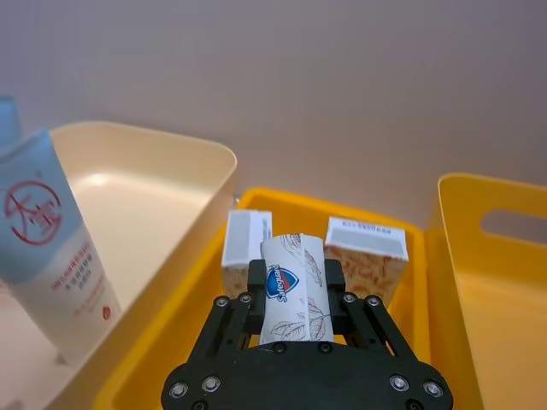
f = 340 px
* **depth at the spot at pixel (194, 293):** 25 centimeters
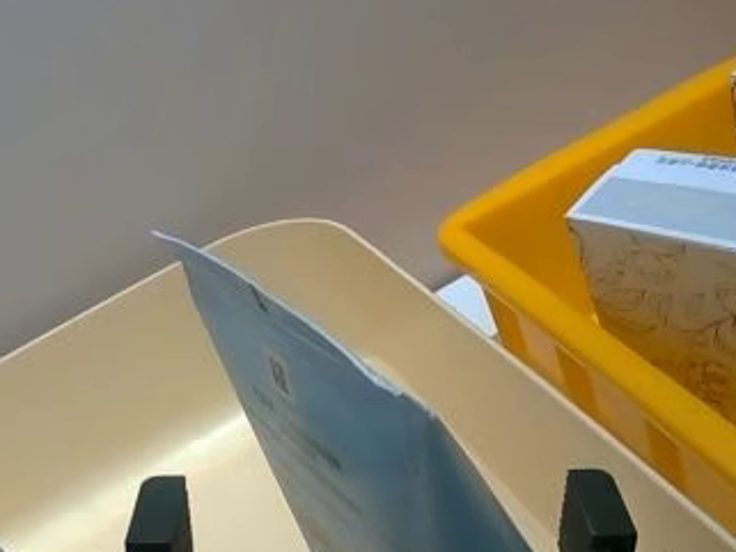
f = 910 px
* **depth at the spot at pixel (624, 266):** 25 centimeters
